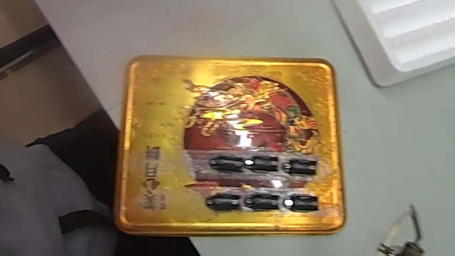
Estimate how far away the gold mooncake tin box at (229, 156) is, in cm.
35.9
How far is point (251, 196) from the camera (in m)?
0.335
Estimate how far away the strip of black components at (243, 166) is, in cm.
34.8
